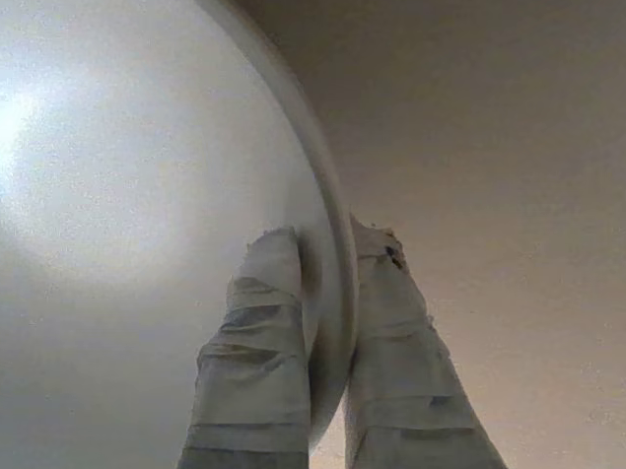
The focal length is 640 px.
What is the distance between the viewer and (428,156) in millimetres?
144

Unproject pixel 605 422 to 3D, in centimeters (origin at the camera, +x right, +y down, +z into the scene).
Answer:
(6.2, 4.0, 13.5)

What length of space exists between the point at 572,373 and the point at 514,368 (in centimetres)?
1.2

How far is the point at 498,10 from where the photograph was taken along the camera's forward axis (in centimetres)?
14.3

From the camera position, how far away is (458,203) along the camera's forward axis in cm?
14.3

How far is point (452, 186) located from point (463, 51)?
1.17 inches

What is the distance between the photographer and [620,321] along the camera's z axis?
0.445ft

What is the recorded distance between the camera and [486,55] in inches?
5.63

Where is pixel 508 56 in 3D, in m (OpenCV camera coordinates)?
(0.042, -0.038, 0.142)

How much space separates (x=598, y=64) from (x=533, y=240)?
0.039m

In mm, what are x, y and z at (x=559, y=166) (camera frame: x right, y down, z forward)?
(52, -14, 139)

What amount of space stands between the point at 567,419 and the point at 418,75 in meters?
0.082

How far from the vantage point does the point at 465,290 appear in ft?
0.464

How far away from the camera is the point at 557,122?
139 millimetres

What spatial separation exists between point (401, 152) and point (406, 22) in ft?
0.095

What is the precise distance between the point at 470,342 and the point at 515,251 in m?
0.022

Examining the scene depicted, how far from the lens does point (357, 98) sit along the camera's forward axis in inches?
5.82

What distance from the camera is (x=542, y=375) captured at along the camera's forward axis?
13.8 cm
